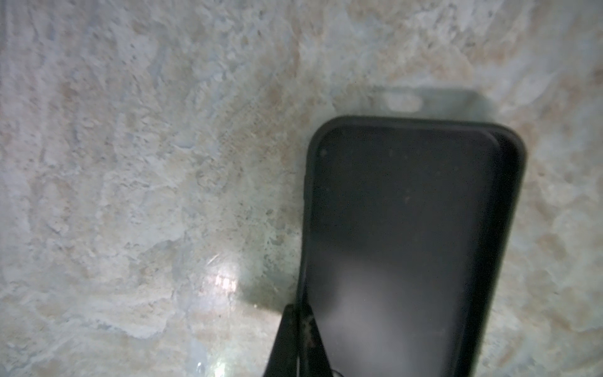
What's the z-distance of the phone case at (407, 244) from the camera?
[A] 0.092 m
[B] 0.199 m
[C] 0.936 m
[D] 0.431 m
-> A
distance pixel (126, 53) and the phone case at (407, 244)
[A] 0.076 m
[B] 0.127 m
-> B
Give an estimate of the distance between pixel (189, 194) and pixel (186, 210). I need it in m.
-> 0.006 m
